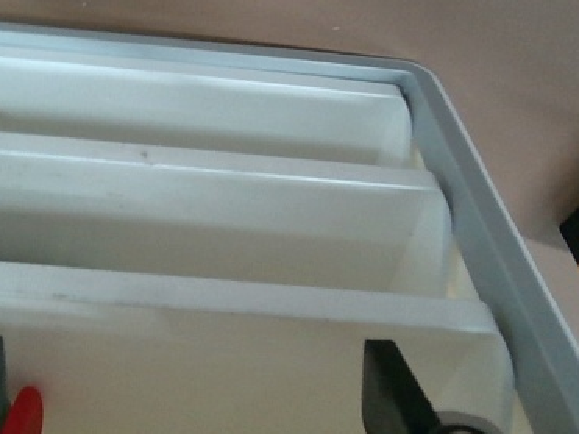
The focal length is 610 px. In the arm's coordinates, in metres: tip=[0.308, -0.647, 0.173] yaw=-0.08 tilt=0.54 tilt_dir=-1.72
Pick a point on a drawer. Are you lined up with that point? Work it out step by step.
Drawer: at (110, 291)
Where the gripper would land: (194, 280)
Offset right in the image ≈ -0.026 m
Offset up in the image ≈ 0.000 m
Image right, in the arm's axes = (cos(yaw), sin(yaw)) = (cos(-0.08), sin(-0.08)) = (0.997, -0.080)
Image up, in the arm's axes = (-sin(yaw), cos(yaw)) = (0.080, 0.997)
Move = offset right × image right + offset up × image up = -0.026 × (0.997, -0.080) + 0.000 × (0.080, 0.997) = (-0.026, 0.002) m
Goal = tip + move = (0.308, -0.647) + (-0.026, 0.002) = (0.282, -0.645) m
Distance to move = √((-0.026)² + 0.002²) = 0.026 m
Lined up (within 0.02 m)? 0.026 ≥ 0.02, so no
